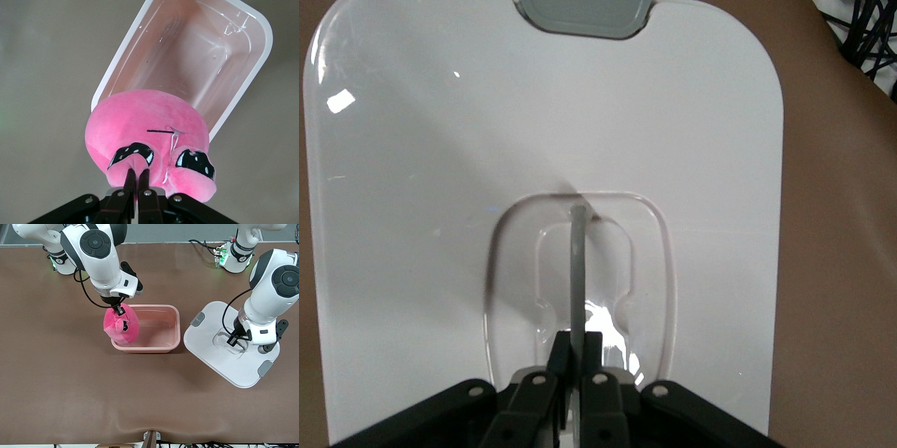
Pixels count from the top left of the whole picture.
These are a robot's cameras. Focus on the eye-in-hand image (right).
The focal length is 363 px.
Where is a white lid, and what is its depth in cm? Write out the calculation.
Position in the image: (421, 187)
Endpoints: (311, 222), (779, 212)
Size in the image = sqrt((779 - 311)^2 + (222 - 212)^2) = 468 px
True size ≈ 26.0 cm
Distance = focal length * true size / size in the image = 363 * 26.0 / 468 = 20.2 cm
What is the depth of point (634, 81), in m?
0.206
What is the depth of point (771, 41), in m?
0.456
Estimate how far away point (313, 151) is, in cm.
17.6
